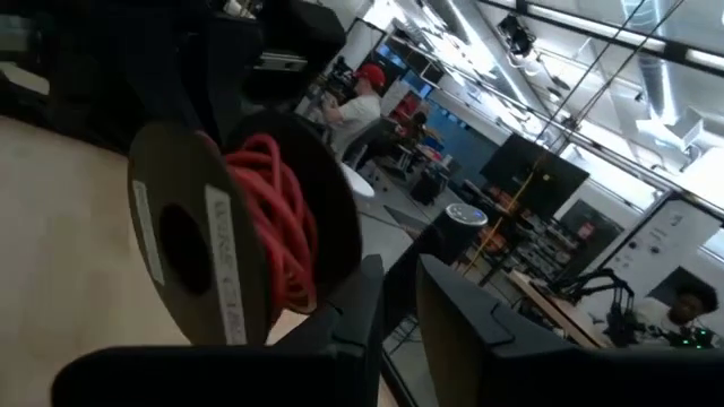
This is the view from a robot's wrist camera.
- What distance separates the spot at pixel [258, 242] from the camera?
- 9.8 cm
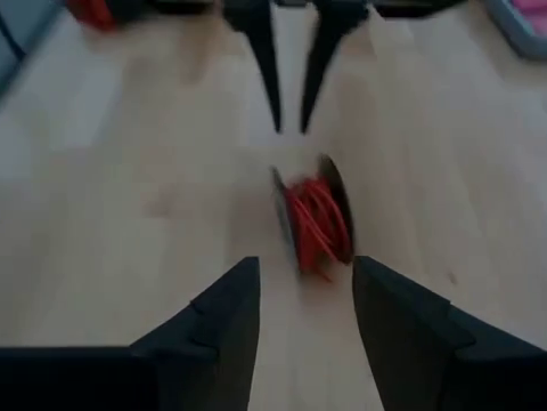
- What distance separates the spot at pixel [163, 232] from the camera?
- 26.3 cm
